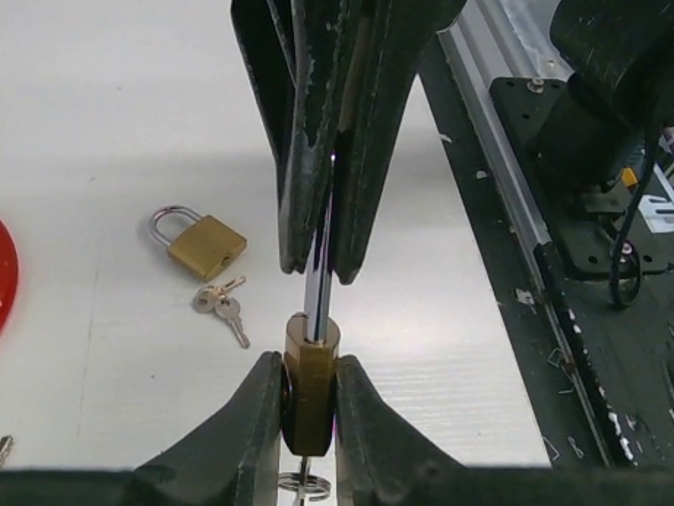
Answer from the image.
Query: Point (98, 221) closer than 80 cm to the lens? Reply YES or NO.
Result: YES.
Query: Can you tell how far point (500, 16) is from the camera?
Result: 56.0 cm.
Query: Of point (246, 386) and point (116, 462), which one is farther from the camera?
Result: Point (116, 462).
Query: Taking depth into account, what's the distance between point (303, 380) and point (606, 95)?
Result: 28.7 cm.
